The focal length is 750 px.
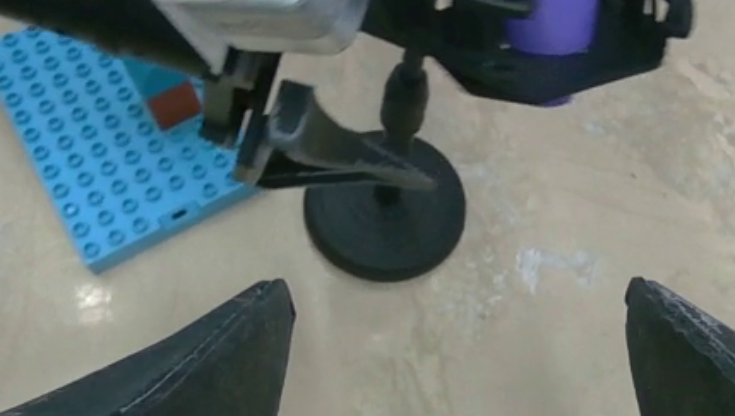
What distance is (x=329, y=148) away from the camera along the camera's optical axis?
0.884 feet

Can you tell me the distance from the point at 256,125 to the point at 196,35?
0.217 ft

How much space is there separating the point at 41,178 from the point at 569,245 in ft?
1.155

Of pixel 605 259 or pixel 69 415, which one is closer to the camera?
pixel 69 415

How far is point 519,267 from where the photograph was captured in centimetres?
50.0

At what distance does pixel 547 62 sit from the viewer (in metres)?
0.246

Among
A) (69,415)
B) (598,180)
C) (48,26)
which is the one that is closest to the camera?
(69,415)

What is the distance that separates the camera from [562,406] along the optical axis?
0.460 meters

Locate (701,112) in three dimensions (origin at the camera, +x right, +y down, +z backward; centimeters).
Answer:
(26.1, -7.5, -55.4)

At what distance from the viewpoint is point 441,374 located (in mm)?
470

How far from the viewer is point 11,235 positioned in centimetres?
51.2

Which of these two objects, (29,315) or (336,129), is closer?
(336,129)

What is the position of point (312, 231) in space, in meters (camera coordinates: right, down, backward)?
(-0.035, 0.016, -0.502)

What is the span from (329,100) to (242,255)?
134 mm

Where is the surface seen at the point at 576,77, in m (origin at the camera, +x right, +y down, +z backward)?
(0.071, -0.044, -0.245)

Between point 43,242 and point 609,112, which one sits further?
point 609,112

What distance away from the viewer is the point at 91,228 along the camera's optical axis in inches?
19.42

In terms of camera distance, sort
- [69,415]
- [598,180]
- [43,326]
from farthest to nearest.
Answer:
[598,180] → [43,326] → [69,415]

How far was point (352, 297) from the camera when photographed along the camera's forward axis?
19.38 inches

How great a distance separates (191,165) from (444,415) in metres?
0.233

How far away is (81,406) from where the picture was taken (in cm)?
8.7

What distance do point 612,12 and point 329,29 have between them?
4.65 inches

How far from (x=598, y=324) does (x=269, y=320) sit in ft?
1.289
